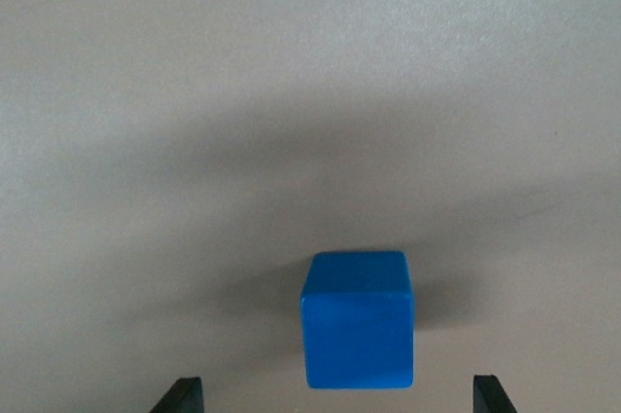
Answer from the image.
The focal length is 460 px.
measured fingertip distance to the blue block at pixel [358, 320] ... 3.8 cm
